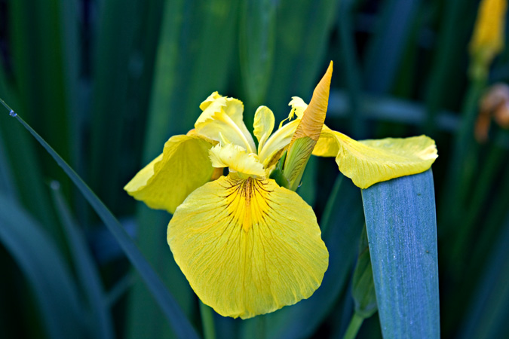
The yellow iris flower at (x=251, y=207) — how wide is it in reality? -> 8.3 cm.
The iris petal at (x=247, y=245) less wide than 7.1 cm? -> Yep.
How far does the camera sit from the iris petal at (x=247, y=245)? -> 19.2 cm.
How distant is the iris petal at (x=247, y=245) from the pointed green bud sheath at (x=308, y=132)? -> 3.9 cm.
